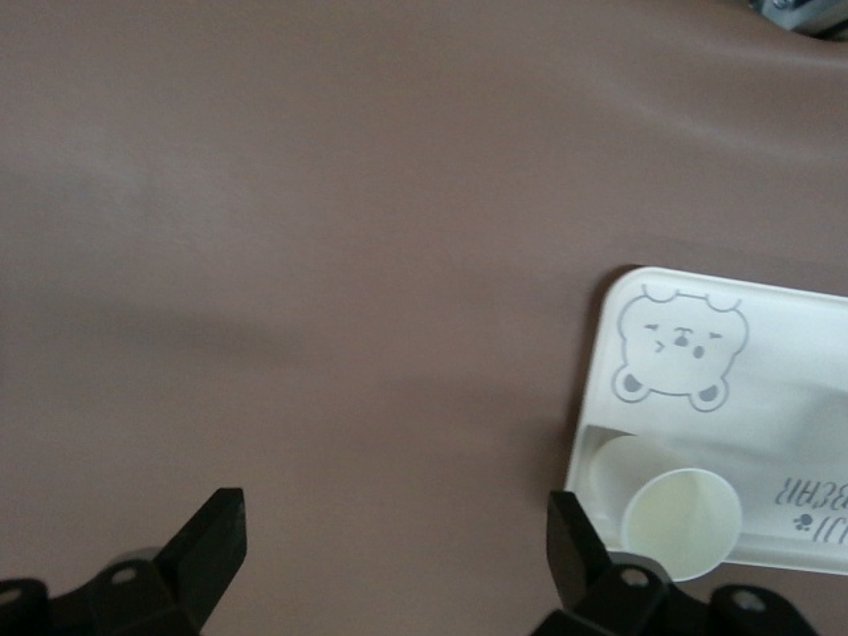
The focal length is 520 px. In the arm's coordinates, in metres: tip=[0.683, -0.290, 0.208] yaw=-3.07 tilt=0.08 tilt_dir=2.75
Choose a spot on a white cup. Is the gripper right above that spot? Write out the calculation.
White cup: pixel (681, 535)
Where the gripper would land: (392, 372)
Offset right in the image: about 0.191 m
Offset up in the image: about -0.106 m
Image right, in the arm's axes = (cos(yaw), sin(yaw)) = (cos(-3.07), sin(-3.07)) = (-0.997, -0.072)
Image up, in the arm's axes = (-sin(yaw), cos(yaw)) = (0.072, -0.997)
Move = offset right * image right + offset up * image up = 0.191 * (-0.997, -0.072) + (-0.106) * (0.072, -0.997) = (-0.198, 0.092) m
New position = tip + move = (0.683, -0.290) + (-0.198, 0.092) = (0.485, -0.198) m
Length of the move = sqrt((-0.198)^2 + 0.092^2) = 0.218 m
Lined up (within 0.02 m)? 0.218 >= 0.02, so no
